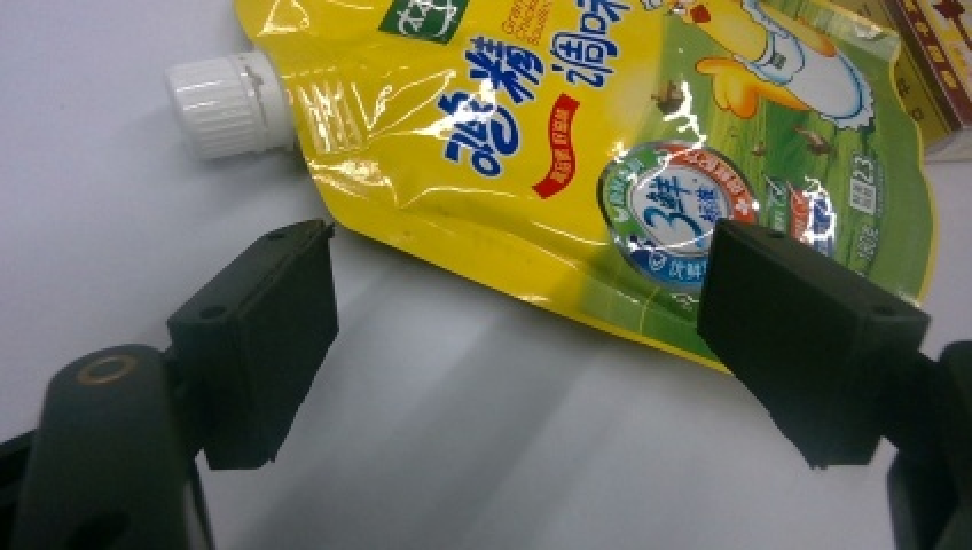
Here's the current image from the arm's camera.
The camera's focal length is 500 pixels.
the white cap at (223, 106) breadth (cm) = 2
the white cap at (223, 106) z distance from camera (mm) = 101
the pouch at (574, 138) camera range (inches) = 5
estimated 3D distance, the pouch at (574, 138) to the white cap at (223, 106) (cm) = 8
